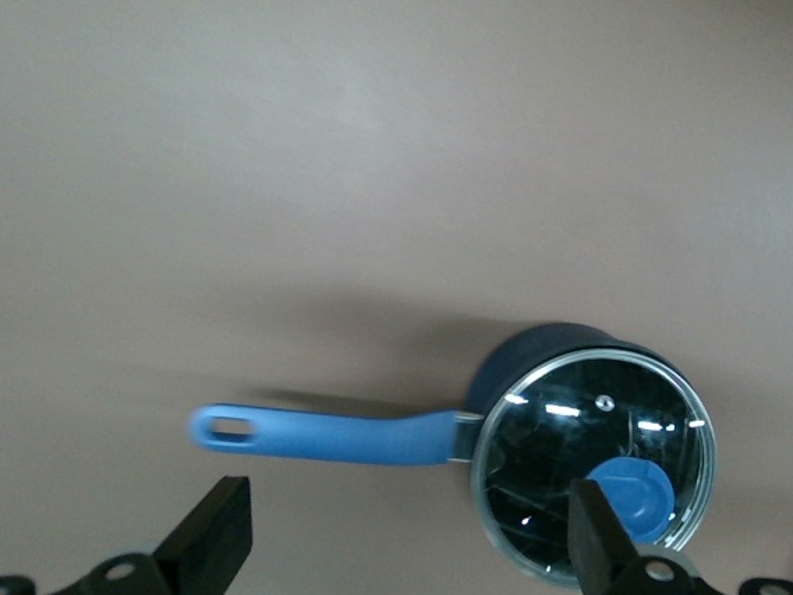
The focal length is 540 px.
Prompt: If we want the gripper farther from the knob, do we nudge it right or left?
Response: Left

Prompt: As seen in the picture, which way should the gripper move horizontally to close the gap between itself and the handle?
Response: Left

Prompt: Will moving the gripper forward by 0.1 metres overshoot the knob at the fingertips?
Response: No

